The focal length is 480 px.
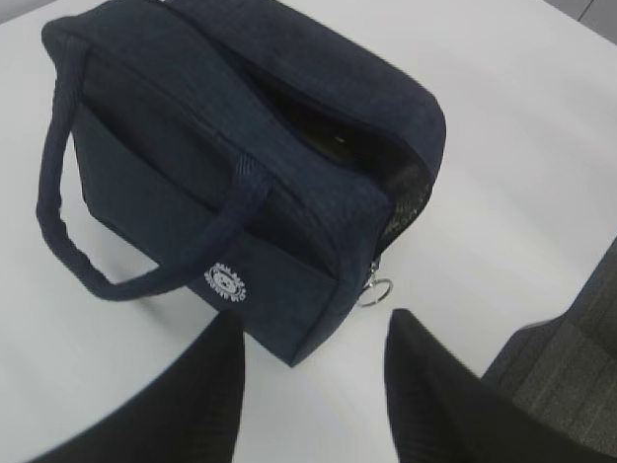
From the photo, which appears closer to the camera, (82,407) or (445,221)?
(82,407)

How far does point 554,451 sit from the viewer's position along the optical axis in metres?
0.065

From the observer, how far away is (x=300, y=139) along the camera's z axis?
250mm

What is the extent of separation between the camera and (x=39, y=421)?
0.342 meters

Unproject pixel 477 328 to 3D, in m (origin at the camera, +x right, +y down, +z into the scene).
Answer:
(0.145, 0.083, 0.422)

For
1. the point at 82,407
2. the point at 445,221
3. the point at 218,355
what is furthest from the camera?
the point at 445,221

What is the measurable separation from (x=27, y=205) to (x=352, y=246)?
31.0 cm

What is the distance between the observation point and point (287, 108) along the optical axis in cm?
30.1

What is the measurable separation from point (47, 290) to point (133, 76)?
0.220 meters

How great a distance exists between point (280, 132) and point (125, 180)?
0.430 feet

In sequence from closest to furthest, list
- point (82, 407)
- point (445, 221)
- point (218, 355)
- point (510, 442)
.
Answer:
point (510, 442) < point (218, 355) < point (82, 407) < point (445, 221)

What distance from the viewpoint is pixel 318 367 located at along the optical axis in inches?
15.23

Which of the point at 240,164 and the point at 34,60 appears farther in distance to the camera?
the point at 34,60

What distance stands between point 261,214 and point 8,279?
253 millimetres

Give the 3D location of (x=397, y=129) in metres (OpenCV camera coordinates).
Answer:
(0.052, -0.059, 0.282)

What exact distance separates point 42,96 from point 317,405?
38.6 cm

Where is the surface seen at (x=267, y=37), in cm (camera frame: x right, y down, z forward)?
(-2.6, -12.2, 30.2)

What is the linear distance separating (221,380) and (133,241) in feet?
1.053

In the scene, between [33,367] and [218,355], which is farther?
[33,367]

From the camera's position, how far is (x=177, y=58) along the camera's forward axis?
25.2 cm

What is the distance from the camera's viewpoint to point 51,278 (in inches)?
15.32

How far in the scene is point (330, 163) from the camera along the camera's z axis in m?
0.252

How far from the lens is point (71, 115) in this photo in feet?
0.858
